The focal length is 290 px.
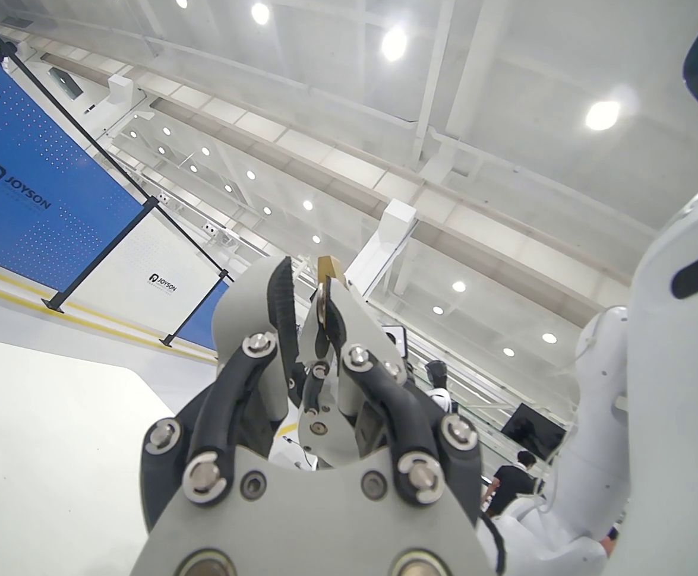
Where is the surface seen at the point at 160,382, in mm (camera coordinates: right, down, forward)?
(-1537, 771, 2161)

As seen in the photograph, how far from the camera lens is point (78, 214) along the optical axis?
172.4 centimetres

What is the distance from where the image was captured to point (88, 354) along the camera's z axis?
168.5 cm

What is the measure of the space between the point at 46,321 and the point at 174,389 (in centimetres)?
103.4

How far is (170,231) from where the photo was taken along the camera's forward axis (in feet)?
8.130

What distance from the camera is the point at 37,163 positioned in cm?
138.4

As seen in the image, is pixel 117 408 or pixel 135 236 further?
pixel 135 236

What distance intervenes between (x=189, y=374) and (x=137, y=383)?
2583 millimetres

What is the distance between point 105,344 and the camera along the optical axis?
1995 millimetres

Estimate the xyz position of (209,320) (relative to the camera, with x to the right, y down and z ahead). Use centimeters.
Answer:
(-192.8, 44.9, 377.0)

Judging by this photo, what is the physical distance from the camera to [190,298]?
3.201m

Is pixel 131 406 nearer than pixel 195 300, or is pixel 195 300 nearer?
pixel 131 406

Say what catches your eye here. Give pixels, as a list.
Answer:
- key (321, 310)

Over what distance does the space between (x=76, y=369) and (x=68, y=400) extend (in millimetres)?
109

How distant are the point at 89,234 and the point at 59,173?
19.15 inches

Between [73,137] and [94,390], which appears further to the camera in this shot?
[73,137]

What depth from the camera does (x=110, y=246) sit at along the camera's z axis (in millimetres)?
2048

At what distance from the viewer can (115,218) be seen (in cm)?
197.3
